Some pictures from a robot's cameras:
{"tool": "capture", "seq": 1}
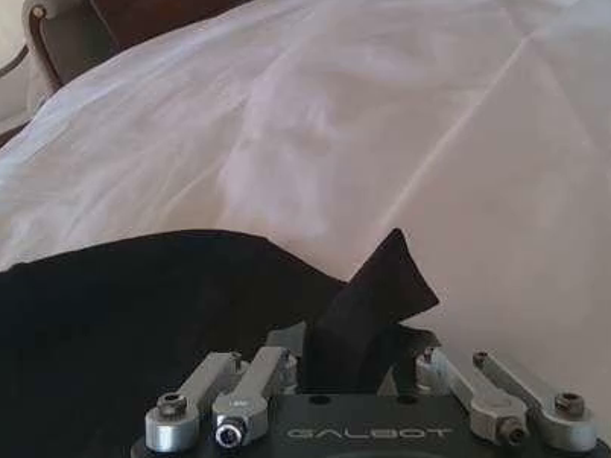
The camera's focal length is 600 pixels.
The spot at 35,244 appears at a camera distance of 21.7 inches.
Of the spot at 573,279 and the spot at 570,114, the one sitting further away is the spot at 570,114.
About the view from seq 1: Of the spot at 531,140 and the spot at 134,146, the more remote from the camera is the spot at 134,146.
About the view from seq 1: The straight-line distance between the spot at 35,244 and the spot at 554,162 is 17.9 inches.
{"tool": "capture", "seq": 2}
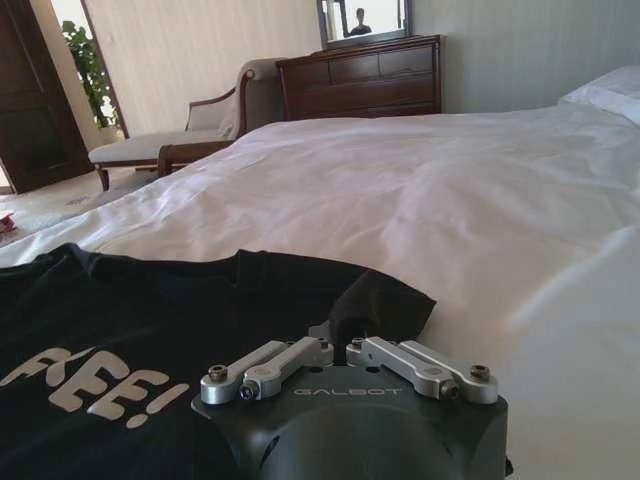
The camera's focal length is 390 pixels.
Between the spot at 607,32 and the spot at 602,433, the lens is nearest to the spot at 602,433.
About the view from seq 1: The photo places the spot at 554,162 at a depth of 11.8 inches.
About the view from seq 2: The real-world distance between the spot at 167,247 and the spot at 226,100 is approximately 128.2 inches.
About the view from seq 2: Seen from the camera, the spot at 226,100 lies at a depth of 136.8 inches.
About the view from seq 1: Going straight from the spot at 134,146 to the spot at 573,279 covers 21.3 inches.
